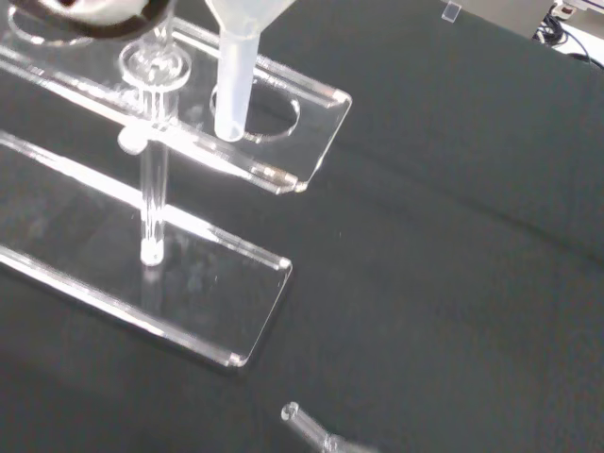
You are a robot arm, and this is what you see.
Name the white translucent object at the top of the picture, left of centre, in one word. Funnel
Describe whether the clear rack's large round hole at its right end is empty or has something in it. It has the stem of a white translucent funnel in it.
Depth estimate for the spot at pixel (528, 126), please. (Unit: centimetres) No need to be exact. 65
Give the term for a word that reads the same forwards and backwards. A palindrome
Looking at this photo, what's the depth of the stand near (189, 293) in centimetres? No need to be exact. 43
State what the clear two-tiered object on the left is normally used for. Holding labware such as funnels upright
